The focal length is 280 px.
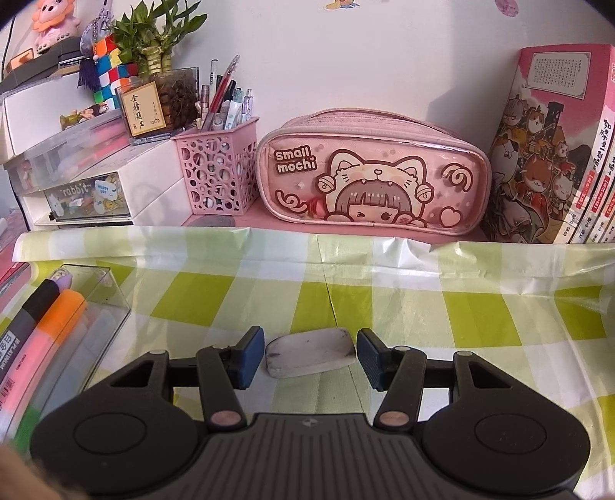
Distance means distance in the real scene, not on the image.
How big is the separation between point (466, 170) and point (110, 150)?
371 millimetres

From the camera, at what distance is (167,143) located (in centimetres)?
25.0

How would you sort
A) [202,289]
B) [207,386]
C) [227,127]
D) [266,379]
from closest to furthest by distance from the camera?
[207,386]
[266,379]
[202,289]
[227,127]

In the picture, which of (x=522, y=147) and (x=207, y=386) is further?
(x=522, y=147)

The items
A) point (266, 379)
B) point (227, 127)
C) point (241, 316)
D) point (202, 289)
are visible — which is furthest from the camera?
point (227, 127)

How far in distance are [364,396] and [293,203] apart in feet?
0.61

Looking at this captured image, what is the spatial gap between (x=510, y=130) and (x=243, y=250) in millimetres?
302

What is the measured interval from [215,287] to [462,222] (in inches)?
9.24

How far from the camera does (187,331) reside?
184 mm

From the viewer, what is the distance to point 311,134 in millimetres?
221

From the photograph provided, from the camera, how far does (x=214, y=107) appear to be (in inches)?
9.67

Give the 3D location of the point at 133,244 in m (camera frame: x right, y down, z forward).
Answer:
(-0.162, -0.021, 0.228)

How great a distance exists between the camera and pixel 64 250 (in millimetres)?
213

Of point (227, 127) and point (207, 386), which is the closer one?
point (207, 386)

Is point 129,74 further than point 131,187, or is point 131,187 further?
point 129,74

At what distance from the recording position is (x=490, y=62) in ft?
0.68

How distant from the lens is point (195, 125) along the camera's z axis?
29.3 centimetres

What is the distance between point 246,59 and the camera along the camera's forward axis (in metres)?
0.26

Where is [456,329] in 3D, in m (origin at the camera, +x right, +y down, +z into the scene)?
(0.100, 0.042, 0.174)

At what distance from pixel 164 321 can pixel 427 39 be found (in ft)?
1.20

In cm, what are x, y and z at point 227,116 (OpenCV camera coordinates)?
(-7.8, -14.4, 24.0)

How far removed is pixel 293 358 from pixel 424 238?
17.4 centimetres

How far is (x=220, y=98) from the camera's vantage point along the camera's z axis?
241mm
